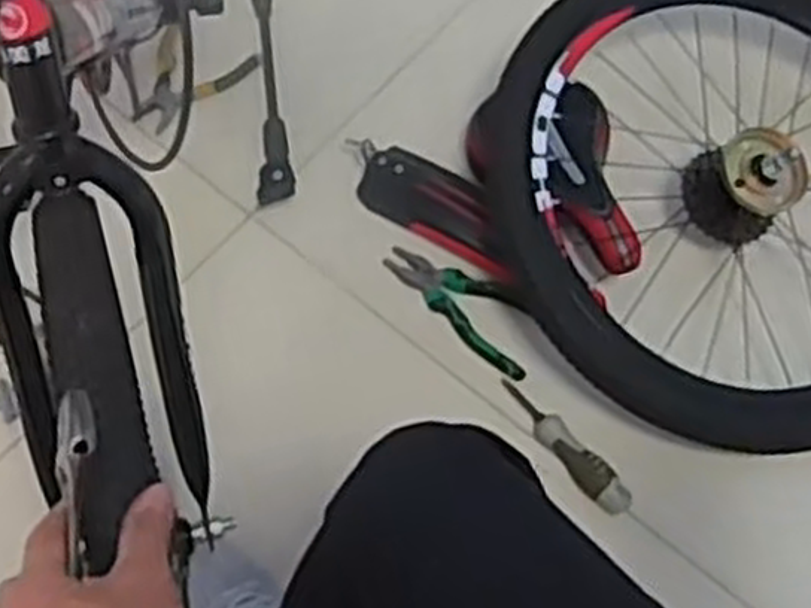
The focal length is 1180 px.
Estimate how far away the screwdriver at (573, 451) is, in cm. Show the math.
Opposite edges: (503, 379), (626, 512)
True span across the view ≈ 18.0 cm
Span in the image = √((626 − 503)² + (512 − 379)²) = 181 px
Distance from the camera = focal length × true span / span in the image = 1180 × 18.0 / 181 = 117.3 cm
